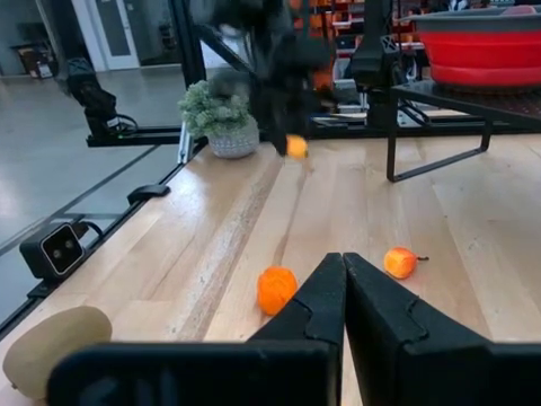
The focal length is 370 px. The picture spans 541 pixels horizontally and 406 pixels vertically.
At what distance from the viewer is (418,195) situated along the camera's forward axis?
0.481 metres

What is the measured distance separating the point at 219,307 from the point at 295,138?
217 mm

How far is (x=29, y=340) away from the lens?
279mm

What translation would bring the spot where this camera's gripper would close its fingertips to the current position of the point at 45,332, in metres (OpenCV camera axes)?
(-0.187, 0.077, 0.177)

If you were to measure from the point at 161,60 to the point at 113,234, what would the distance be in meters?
5.705

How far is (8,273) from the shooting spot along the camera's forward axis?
6.391 ft

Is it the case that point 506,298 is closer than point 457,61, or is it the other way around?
point 506,298

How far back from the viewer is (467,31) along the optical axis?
354mm

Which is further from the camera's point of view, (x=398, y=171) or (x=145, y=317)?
(x=398, y=171)

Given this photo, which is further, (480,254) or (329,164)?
(329,164)

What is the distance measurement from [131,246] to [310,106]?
27.9cm

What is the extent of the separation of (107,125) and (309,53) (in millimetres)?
577

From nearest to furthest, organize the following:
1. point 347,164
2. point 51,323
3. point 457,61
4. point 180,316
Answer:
point 51,323 < point 180,316 < point 457,61 < point 347,164

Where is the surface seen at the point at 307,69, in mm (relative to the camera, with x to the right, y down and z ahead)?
(44, -159, 433)

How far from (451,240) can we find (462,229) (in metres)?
0.029

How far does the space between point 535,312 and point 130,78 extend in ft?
19.949

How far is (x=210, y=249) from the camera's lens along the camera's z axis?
0.432 meters

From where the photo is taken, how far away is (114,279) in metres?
0.405

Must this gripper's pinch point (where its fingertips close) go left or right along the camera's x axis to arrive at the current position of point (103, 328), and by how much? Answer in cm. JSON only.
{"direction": "left", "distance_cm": 15.6}

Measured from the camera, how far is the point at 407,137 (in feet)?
2.273

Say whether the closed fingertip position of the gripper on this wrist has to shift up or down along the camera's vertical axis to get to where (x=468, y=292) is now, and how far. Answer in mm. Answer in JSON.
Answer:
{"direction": "down", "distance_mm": 62}

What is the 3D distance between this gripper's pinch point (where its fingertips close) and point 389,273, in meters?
0.264

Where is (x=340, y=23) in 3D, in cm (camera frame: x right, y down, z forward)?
(43.8, -111.2, 221.9)

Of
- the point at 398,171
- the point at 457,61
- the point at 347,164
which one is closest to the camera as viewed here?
the point at 457,61

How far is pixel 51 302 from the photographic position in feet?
1.254

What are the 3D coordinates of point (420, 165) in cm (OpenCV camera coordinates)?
(24.4, -6.1, 57.0)

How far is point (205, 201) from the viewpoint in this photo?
54.5cm
